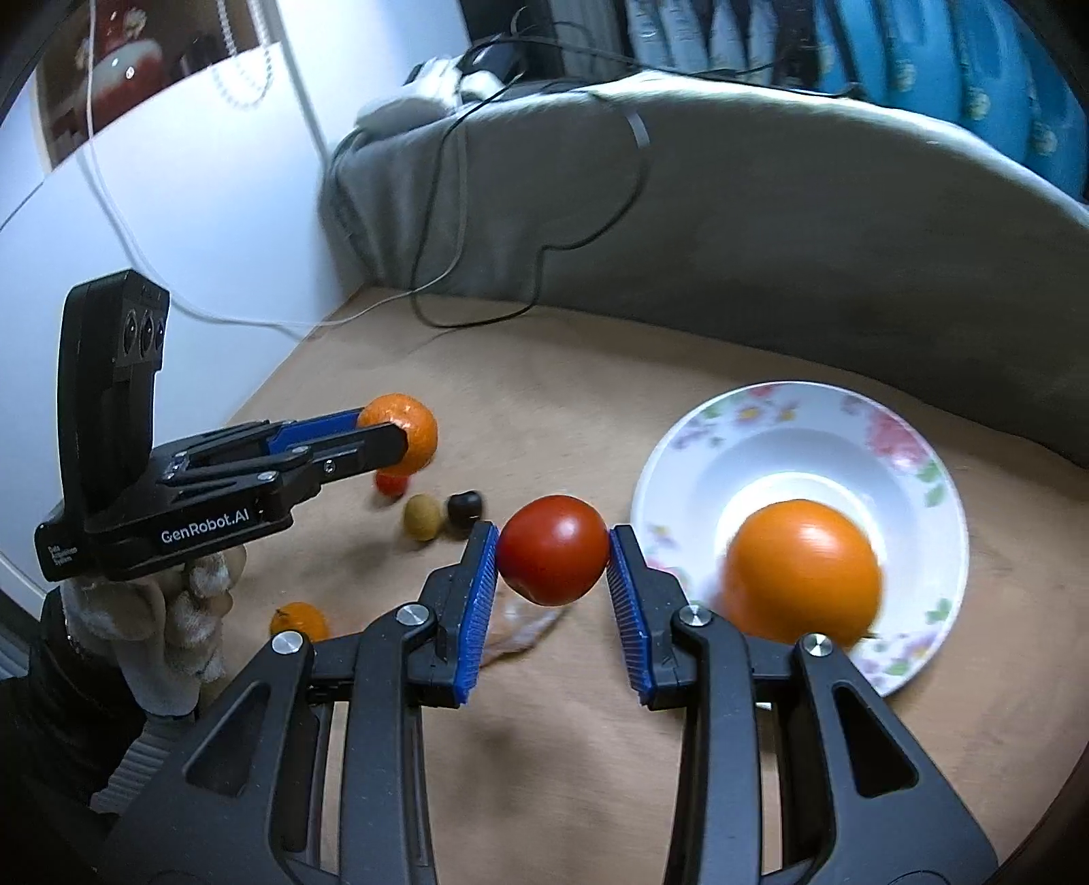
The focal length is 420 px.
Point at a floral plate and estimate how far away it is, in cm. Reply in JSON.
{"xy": [757, 446], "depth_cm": 21.6}
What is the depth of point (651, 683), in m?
0.061
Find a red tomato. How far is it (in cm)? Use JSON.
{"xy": [553, 545], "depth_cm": 10.4}
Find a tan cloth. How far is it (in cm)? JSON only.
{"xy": [553, 779], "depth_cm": 13.4}
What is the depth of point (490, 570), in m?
0.104
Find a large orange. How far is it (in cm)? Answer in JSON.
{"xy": [800, 572], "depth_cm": 12.0}
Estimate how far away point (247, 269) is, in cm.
35.8
